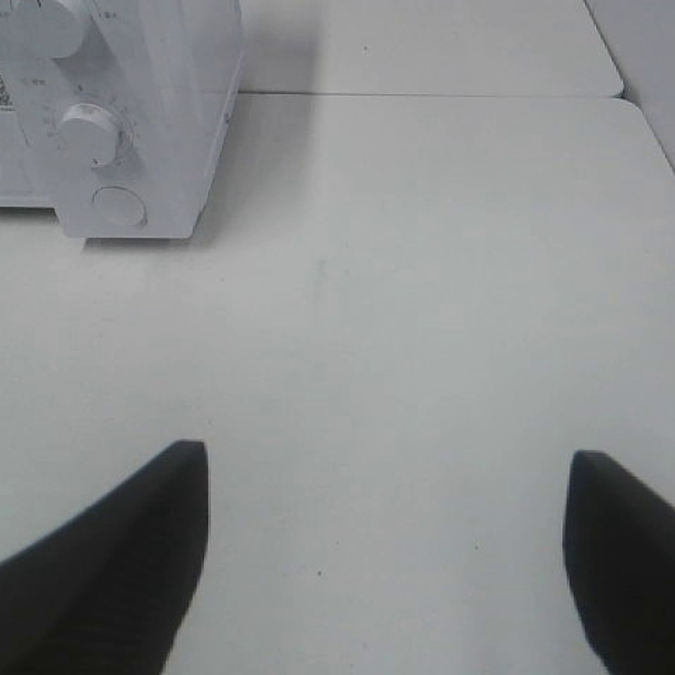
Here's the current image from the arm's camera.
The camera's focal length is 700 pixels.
Query: In the left-right direction, how far is the microwave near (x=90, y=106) from the fingers in inches? Roughly is fine. Spell it out.
Result: Left: seven inches.
Query: After going 20 inches forward, am I still short of the microwave? Write 1 for yes and 0 for no.
Result: 0
